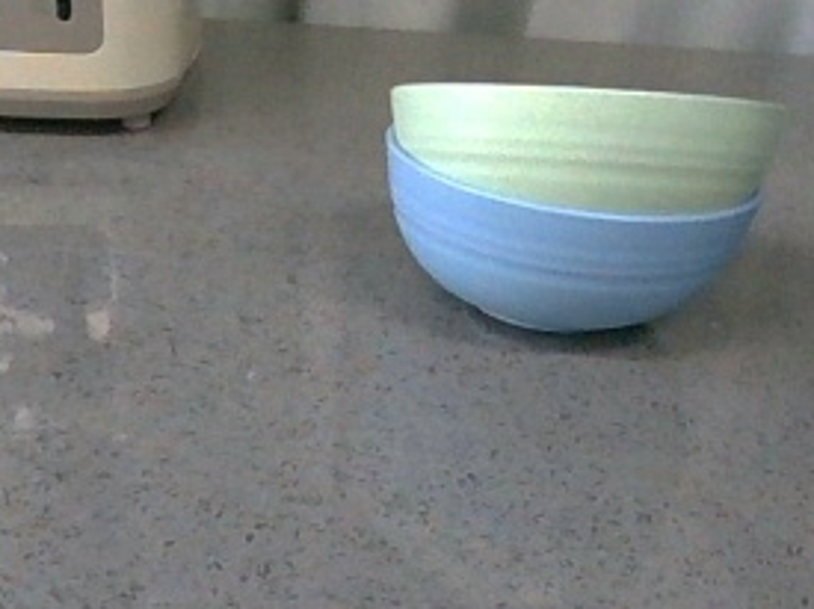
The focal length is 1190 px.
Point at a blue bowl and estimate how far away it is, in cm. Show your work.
Pixel: (543, 267)
Opposite edges: (398, 219), (716, 273)
Apparent span = √((716 - 398)² + (273 - 219)²) = 323 px
Real span ≈ 10.7 cm
Depth = focal length · real span / apparent span = 1190 · 10.7 / 323 = 39.4 cm
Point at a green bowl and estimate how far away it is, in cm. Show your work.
Pixel: (596, 149)
Opposite edges: (398, 136), (767, 160)
Apparent span = √((767 - 398)² + (160 - 136)²) = 370 px
Real span ≈ 12.2 cm
Depth = focal length · real span / apparent span = 1190 · 12.2 / 370 = 39.2 cm
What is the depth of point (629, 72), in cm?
73.4
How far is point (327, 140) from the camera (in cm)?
59.9
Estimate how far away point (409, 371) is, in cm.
40.1
